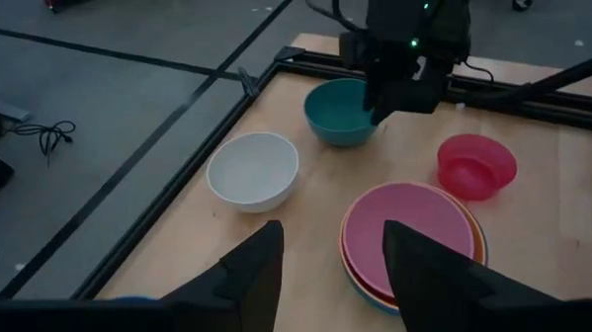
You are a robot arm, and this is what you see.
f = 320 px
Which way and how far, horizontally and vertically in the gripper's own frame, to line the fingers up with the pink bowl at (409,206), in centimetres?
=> right 11.3, then down 10.7
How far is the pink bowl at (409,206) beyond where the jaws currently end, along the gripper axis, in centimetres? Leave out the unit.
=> 26.1
